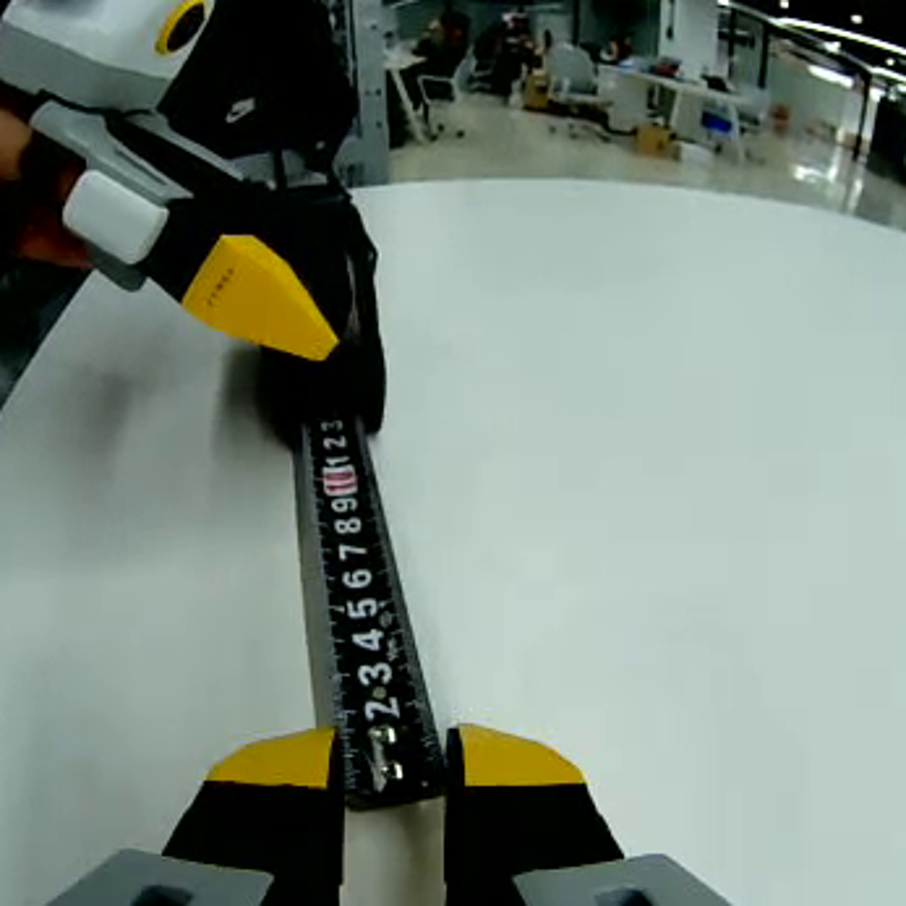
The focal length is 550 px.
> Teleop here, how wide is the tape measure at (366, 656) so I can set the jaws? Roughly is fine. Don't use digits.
Two centimetres
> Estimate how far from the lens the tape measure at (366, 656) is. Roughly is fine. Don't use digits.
Twelve centimetres
